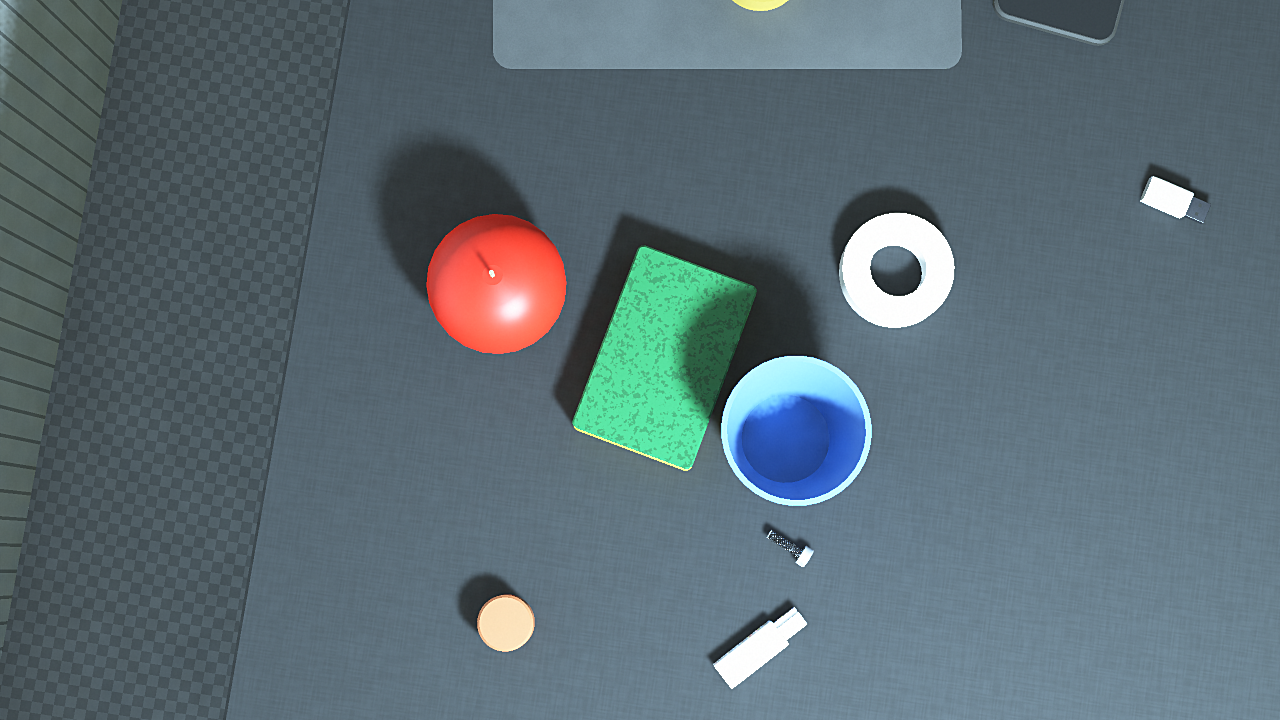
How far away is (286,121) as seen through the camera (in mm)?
1836

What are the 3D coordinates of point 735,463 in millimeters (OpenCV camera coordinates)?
(51, 55, 1074)

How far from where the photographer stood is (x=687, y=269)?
113.8 centimetres

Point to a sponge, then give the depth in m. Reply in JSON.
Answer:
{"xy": [664, 357], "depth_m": 1.133}

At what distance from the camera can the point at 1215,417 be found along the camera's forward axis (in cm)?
115.6

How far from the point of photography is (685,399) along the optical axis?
1.130 meters

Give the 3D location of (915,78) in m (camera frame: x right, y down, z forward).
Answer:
(0.159, -0.163, 1.174)

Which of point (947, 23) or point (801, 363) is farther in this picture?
point (947, 23)

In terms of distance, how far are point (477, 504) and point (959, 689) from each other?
0.291m

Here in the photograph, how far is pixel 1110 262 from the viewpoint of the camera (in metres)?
1.165

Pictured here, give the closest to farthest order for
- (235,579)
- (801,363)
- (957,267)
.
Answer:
(801,363), (957,267), (235,579)

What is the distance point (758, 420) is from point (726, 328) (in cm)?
5.7

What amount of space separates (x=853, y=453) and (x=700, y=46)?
0.849ft

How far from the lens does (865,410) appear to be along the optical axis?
1.077m

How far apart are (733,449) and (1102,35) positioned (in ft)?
1.076

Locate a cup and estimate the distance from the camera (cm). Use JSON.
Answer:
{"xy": [796, 430], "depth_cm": 115.0}

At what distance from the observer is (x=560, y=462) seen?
3.777 feet

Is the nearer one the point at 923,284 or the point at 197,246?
the point at 923,284

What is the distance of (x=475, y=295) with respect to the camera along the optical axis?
109.0cm
